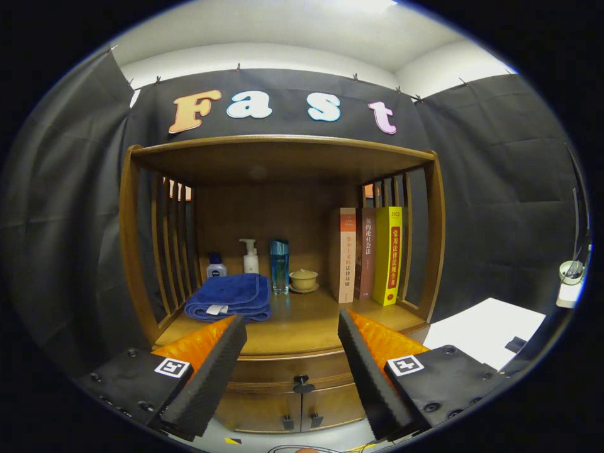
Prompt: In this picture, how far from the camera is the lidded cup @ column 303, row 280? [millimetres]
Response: From where the picture was taken, the lidded cup @ column 303, row 280 is about 567 millimetres away.

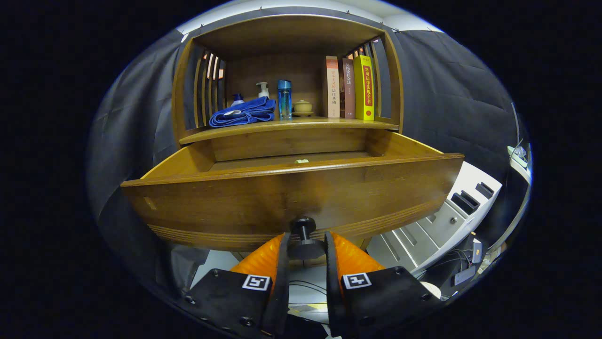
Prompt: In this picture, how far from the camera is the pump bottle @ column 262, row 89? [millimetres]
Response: From where the picture was taken, the pump bottle @ column 262, row 89 is about 520 millimetres away.

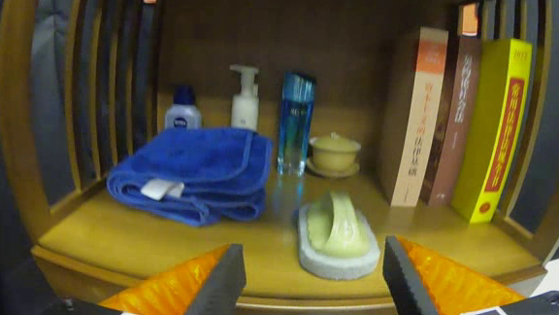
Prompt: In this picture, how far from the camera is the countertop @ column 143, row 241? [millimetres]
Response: From where the picture was taken, the countertop @ column 143, row 241 is about 304 millimetres away.

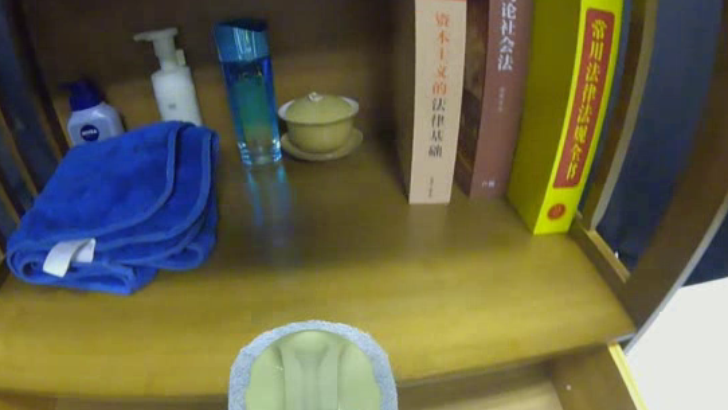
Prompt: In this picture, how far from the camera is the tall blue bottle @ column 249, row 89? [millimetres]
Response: From where the picture was taken, the tall blue bottle @ column 249, row 89 is about 429 millimetres away.

